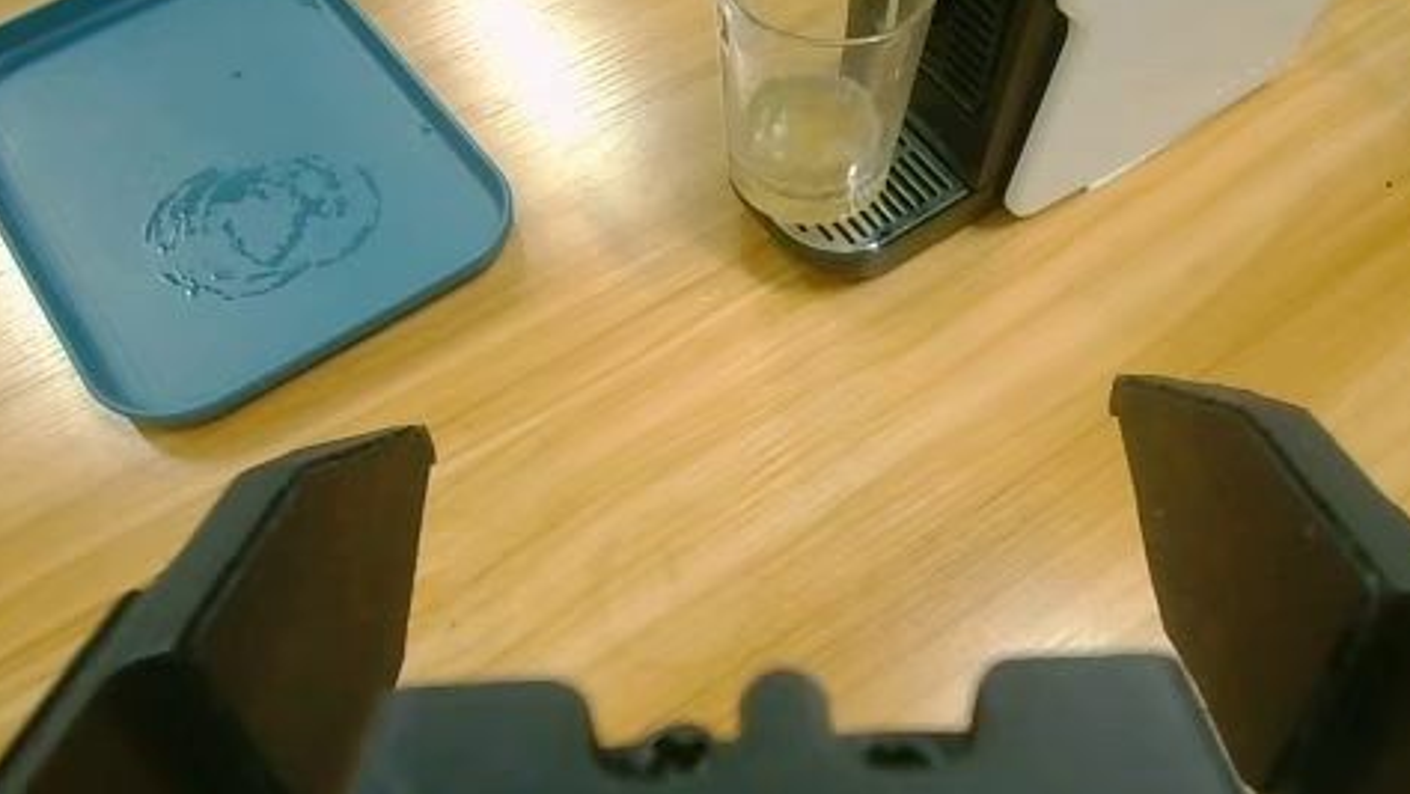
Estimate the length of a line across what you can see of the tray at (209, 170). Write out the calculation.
Actual span ~ 17.3 cm
Edges: (20, 268), (402, 62)
Span in pixels = sqrt((402 - 20)**2 + (268 - 62)**2) = 434 px
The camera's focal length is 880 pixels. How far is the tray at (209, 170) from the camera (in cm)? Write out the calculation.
Distance = focal length * actual span / span in pixels = 880 * 17.3 / 434 = 35.1 cm
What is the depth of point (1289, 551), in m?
0.083
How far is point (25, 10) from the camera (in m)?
0.385
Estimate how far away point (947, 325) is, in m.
0.356
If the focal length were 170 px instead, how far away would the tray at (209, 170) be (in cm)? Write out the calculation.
Distance = focal length * actual span / span in pixels = 170 * 17.3 / 434 = 6.8 cm
